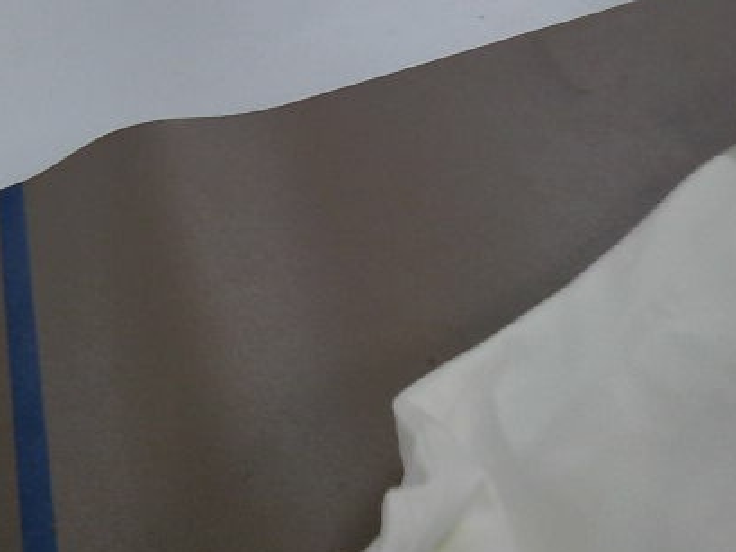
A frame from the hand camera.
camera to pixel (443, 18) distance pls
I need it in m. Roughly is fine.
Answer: 0.35 m.
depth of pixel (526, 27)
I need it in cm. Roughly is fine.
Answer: 34 cm.
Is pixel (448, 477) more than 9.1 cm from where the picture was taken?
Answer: Yep.
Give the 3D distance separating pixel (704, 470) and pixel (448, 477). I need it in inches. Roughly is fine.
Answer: 3 in.
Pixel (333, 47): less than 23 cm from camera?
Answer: Nope.
